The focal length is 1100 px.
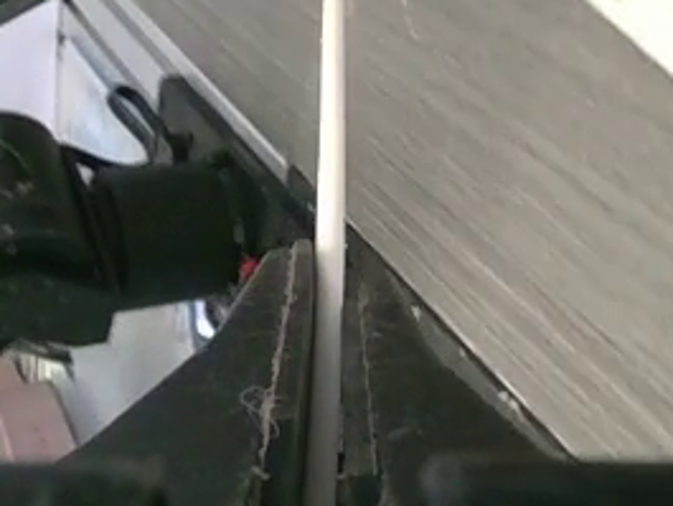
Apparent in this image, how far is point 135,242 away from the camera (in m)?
0.447

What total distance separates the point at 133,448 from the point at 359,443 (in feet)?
0.057

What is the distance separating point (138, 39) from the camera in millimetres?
618

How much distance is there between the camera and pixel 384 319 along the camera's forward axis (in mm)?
120

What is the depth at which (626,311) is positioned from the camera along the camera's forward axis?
0.293 m

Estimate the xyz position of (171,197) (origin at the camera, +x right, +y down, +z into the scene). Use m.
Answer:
(-0.069, -0.024, 0.460)

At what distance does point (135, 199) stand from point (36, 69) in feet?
1.106

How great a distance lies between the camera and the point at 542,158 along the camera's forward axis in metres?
0.314

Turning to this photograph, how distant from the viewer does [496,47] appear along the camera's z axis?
327 millimetres

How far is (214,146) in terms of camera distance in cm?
50.8

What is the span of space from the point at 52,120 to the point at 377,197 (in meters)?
0.436

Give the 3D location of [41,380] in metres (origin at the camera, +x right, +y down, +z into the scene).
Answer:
(-0.176, 0.075, 0.665)

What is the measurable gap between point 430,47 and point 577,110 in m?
0.075

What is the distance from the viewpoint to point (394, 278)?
0.392 metres

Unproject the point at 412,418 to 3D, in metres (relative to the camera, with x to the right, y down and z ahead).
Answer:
(0.006, 0.013, 0.092)

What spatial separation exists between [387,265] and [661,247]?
0.138 metres

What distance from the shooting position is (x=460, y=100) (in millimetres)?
346

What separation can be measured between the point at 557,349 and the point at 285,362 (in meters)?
0.225
